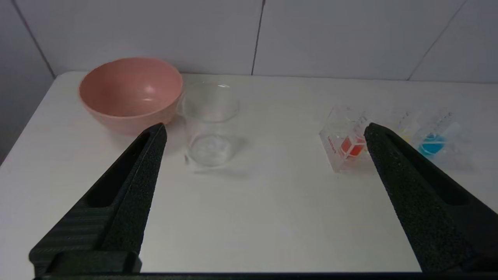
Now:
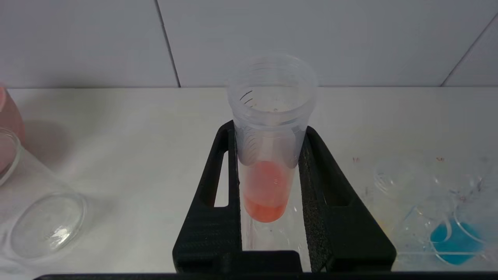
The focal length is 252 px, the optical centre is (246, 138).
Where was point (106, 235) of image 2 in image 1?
[249, 154]
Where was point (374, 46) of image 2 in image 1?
[376, 52]
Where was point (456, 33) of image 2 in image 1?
[418, 47]
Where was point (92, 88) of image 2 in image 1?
[191, 73]
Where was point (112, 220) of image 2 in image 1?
[248, 147]
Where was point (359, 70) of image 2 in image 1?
[366, 67]
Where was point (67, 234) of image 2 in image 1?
[226, 154]
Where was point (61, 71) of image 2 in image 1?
[176, 60]
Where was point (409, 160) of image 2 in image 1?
[400, 116]
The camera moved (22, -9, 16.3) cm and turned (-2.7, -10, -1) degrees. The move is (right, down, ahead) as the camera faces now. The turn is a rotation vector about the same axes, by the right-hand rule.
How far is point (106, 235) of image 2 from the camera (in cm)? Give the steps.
In image 1: (249, 154)
Lens distortion: small
Corrected for the turn = (249, 154) rotated by (2.7, 10, 1) degrees = (293, 143)
Shift in x = 293 − 106 = 187 px
Pixels from centre = 293 − 246 = 47 px
Depth = (focal length × move right − pixels from centre × move ahead) / shift = (252 × 22 − 47 × 16.3) / 187 = (5544 − 766.1) / 187 = 4777.9 / 187 = 25.6 cm
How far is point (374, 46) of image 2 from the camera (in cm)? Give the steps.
In image 1: (376, 52)
Lens distortion: small
Corrected for the turn = (376, 52) rotated by (2.7, 10, 1) degrees = (443, 30)
Shift in x = 443 − 374 = 69 px
Pixels from centre = 443 − 246 = 197 px
Depth = (focal length × move right − pixels from centre × move ahead) / shift = (252 × 22 − 197 × 16.3) / 69 = (5544 − 3211.1) / 69 = 2332.9 / 69 = 33.8 cm
